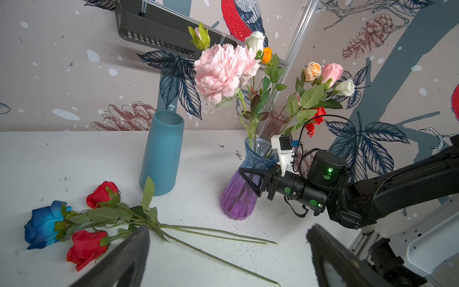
Moving your eyes upward from the bottom of the picture, which do you hit first: the white rose at (345, 89) or the teal cylinder vase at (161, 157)? Answer in JSON.
=> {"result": "the teal cylinder vase"}
If a sheet were pulled sideways across the picture so it covered the leaf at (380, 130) before the teal cylinder vase, which side would it come from, left or right? Answer in JSON.
=> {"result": "right"}
If two balls were rolled at equal speed straight from the camera, one to the teal cylinder vase and one to the leaf, which object would be hit first, the leaf or the teal cylinder vase? Answer in JSON.
=> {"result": "the teal cylinder vase"}
Listing them left to right as the camera sees them, which should I name first, the teal cylinder vase or the leaf? Answer in JSON.
=> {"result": "the teal cylinder vase"}
To bring the camera into contact with one of the leaf or the teal cylinder vase, which needs less travel? Answer in JSON.
=> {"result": "the teal cylinder vase"}
